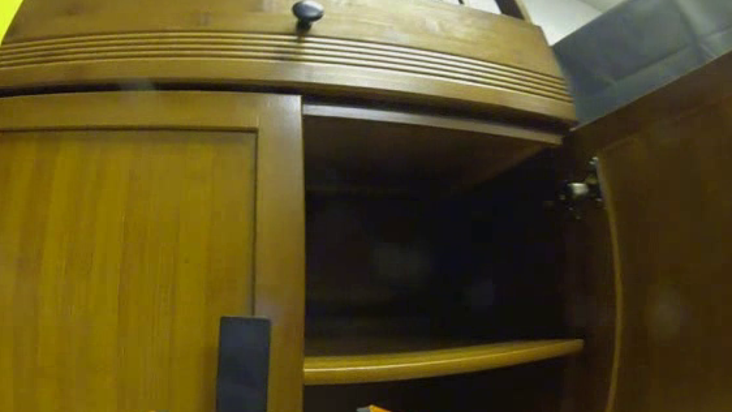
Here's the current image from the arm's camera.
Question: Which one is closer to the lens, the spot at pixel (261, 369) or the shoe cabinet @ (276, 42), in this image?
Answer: the spot at pixel (261, 369)

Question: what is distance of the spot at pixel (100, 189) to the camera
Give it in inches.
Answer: roughly 9.4in

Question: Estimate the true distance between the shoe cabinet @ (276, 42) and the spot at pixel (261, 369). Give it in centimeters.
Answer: roughly 27.7cm

